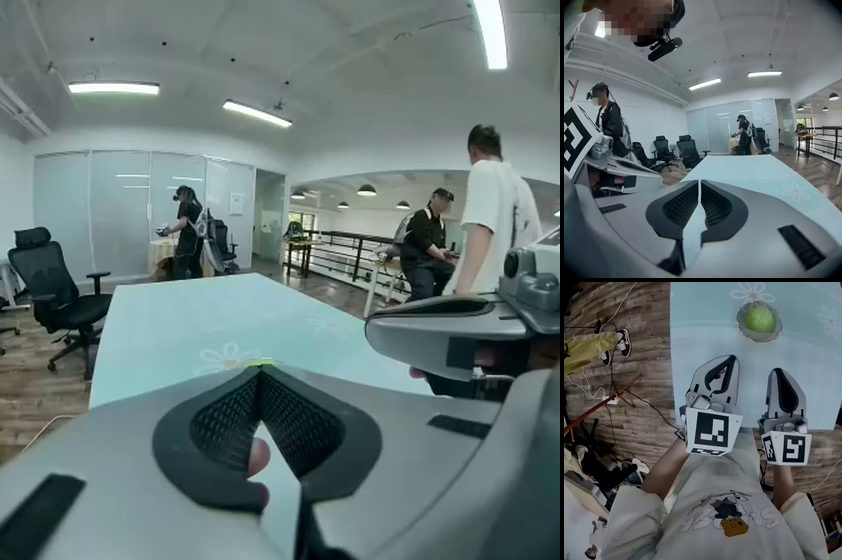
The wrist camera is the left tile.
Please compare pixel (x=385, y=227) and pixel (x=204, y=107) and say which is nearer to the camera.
pixel (x=204, y=107)

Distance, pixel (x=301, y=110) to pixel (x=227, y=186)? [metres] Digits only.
2.24

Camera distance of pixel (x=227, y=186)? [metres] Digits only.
3.60

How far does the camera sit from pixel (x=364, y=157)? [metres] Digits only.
2.81

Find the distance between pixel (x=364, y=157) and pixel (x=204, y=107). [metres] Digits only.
3.16

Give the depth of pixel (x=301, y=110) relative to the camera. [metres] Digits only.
3.05

